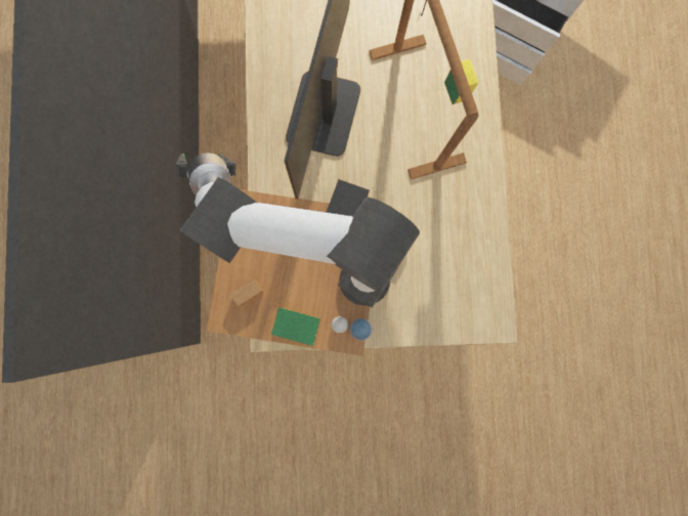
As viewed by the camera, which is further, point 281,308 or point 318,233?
point 281,308

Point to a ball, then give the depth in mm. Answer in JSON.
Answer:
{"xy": [360, 329], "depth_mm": 1346}

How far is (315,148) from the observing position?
56.87 inches

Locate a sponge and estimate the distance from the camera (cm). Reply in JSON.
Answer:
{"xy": [296, 326], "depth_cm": 136.9}

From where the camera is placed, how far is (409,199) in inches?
56.91

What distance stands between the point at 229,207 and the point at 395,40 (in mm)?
839

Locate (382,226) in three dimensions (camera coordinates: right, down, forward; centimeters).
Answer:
(5.6, -4.6, 78.0)

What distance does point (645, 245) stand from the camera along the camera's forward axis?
7.676ft

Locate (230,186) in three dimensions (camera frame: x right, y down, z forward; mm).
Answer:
(-186, -117, 861)

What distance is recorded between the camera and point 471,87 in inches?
43.91

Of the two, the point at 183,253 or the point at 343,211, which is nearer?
the point at 343,211

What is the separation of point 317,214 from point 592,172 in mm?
1933

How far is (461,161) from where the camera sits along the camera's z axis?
4.752 feet

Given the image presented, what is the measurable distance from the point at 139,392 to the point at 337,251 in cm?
176.2

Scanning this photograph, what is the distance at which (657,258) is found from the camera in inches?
91.90

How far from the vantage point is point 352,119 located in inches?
57.33

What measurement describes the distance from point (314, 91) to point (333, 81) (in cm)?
8.9

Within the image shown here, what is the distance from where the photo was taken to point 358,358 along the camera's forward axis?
2255 mm

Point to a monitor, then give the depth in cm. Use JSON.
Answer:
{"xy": [321, 100], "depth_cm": 130.7}

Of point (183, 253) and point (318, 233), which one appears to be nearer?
point (318, 233)
